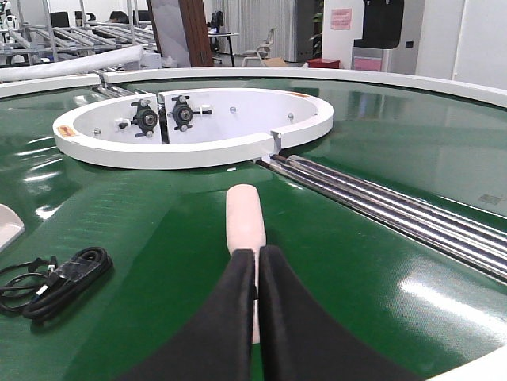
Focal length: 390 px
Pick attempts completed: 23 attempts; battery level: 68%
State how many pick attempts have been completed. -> 23 pick attempts have been completed.
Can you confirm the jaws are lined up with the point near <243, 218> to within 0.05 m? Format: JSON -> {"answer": false}
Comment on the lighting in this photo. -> The scene is brightly lit, with white glare reflecting off the glossy surface.
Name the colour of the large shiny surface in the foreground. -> Dark green.
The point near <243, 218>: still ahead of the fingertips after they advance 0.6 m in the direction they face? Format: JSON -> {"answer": false}
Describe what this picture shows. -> A shiny green surface holds a pale peach rounded object, a dark object with thin cables, long metal rods and a curved white structure, with pale cabinets in the background.
